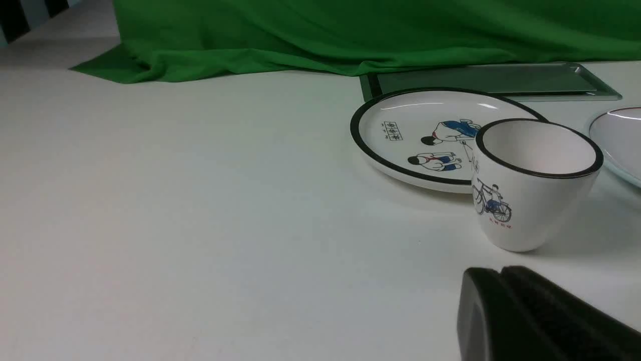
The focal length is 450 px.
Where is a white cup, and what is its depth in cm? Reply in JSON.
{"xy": [531, 200], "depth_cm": 27.8}
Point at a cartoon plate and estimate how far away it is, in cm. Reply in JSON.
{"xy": [415, 113], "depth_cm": 49.0}
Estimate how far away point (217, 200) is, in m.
0.385
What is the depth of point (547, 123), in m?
0.321
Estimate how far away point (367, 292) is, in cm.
29.9
